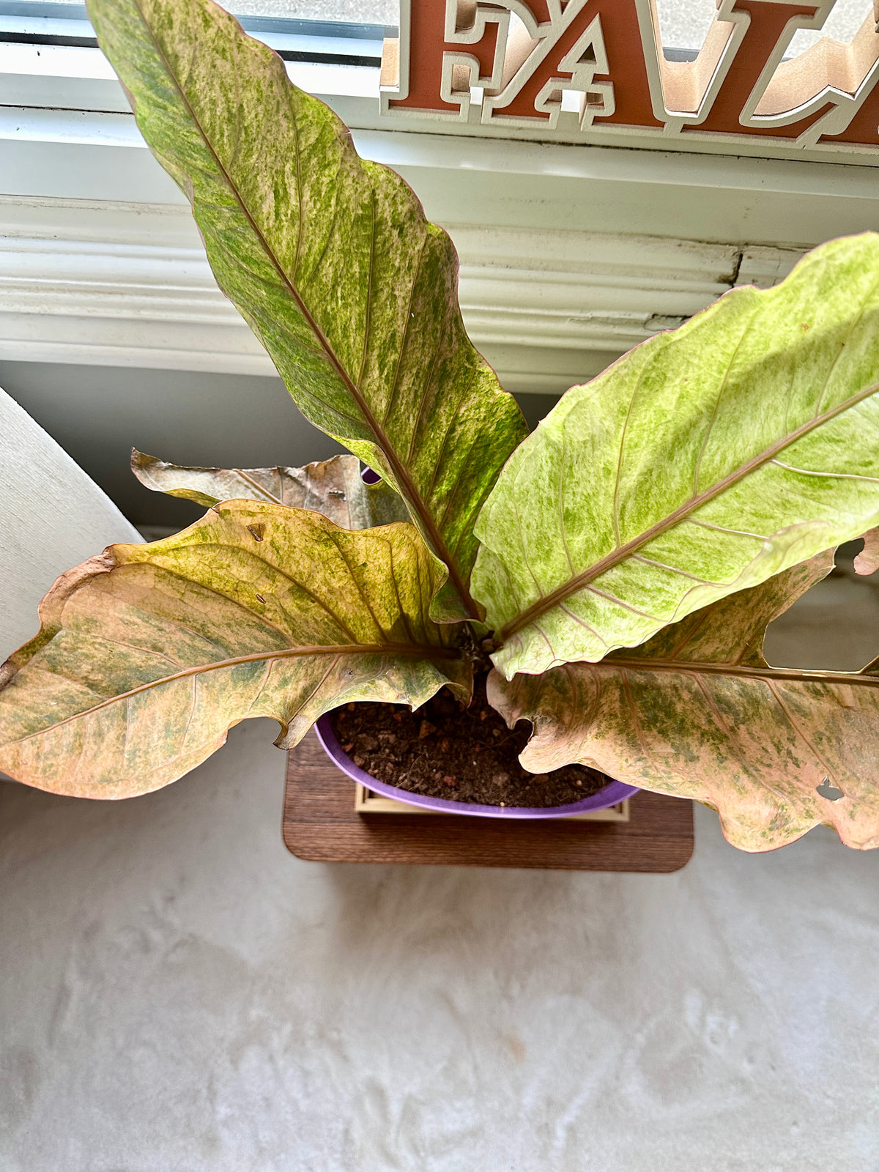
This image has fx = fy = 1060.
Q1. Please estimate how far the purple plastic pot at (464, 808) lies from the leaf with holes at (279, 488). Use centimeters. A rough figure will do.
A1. About 25 cm.

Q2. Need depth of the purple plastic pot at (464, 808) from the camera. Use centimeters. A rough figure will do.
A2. About 69 cm.

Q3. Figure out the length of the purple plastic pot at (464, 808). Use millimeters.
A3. About 206 mm.

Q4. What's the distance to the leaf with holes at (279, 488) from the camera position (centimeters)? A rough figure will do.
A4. About 72 cm.

